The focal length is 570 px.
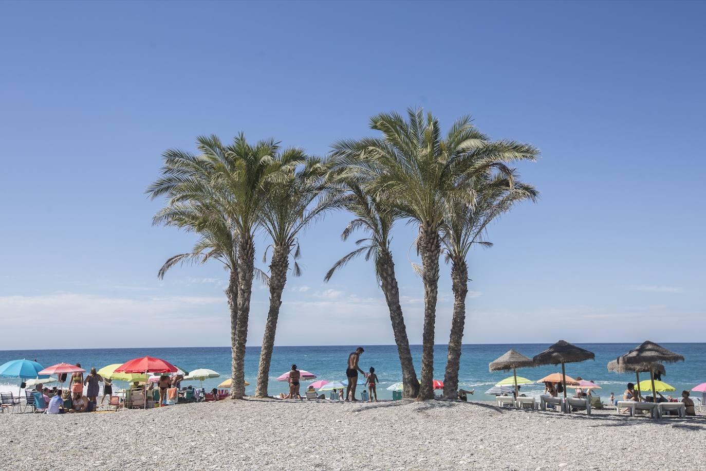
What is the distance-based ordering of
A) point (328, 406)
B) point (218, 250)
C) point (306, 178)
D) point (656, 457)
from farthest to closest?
1. point (218, 250)
2. point (306, 178)
3. point (328, 406)
4. point (656, 457)

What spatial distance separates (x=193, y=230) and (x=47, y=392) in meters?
8.62

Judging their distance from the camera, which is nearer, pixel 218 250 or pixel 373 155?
pixel 373 155

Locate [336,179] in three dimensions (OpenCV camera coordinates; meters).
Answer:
(-0.49, -1.68, 17.27)

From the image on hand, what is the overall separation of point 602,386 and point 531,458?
38783mm

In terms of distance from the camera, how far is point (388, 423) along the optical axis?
13508mm

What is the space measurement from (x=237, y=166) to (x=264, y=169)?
95 cm

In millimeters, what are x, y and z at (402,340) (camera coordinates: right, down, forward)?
(1555, 3331, 18141)

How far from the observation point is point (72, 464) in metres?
9.45

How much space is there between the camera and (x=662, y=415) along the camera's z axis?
1619 cm

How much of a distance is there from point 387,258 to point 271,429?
23.6ft

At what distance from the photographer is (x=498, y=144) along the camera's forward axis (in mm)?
16062

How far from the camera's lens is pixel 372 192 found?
17984mm

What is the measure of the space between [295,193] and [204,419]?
25.1 feet

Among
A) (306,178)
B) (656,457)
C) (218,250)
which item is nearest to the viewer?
(656,457)

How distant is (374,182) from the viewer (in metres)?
16.8

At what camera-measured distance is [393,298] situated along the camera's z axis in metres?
18.2

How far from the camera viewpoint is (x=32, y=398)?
21.1m

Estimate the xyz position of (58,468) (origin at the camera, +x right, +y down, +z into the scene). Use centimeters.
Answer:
(-468, 370, 909)

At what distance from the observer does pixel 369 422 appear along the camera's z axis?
1358 centimetres

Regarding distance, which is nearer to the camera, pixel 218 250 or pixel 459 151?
pixel 459 151

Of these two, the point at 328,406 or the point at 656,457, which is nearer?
the point at 656,457

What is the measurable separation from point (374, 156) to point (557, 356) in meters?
8.12
